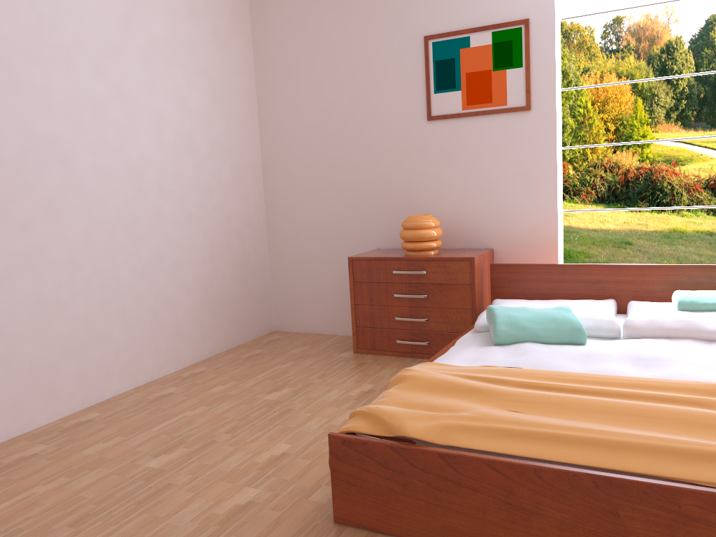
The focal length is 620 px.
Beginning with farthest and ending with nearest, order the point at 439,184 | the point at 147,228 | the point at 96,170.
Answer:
the point at 439,184 > the point at 147,228 > the point at 96,170

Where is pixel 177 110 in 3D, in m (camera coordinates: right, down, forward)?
(-1.10, -0.97, 3.78)

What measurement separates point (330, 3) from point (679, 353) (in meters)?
3.03

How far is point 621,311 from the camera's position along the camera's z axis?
3.35 metres

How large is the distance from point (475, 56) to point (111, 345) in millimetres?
2682

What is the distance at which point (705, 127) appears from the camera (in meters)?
5.06

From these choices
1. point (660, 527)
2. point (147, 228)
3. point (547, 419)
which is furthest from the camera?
point (147, 228)

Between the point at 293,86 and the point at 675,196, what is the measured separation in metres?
3.32

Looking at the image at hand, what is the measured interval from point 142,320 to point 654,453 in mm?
2782

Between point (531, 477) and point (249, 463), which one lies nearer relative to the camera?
point (531, 477)

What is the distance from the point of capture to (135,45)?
3.47 meters

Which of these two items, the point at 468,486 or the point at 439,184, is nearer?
the point at 468,486

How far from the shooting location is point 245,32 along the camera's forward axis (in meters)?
4.37

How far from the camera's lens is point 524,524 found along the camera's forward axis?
5.52ft

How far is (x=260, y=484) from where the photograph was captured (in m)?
2.26

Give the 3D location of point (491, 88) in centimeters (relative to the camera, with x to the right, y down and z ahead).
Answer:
(80, -108, 373)

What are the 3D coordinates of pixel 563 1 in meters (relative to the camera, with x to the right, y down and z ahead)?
(1.77, -2.29, 5.33)

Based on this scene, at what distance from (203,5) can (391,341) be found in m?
2.45

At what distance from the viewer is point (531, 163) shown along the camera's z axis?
369 cm

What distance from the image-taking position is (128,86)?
11.3 feet

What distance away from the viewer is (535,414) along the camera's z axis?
76.1 inches

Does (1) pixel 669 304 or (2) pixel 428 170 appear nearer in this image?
(1) pixel 669 304

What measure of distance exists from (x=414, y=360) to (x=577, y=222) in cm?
263
